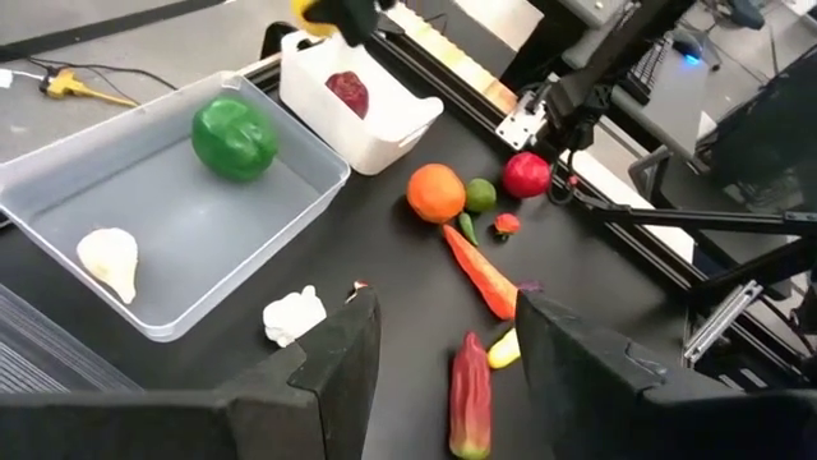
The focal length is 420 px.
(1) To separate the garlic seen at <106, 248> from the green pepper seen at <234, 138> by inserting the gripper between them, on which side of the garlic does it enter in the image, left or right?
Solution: right
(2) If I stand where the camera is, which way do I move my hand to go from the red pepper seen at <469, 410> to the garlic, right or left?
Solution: left
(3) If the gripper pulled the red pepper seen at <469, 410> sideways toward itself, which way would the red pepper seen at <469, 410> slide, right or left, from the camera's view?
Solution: left
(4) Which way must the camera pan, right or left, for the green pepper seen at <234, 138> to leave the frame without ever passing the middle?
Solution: right
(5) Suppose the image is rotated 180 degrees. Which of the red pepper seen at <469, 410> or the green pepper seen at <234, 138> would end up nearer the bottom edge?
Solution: the green pepper
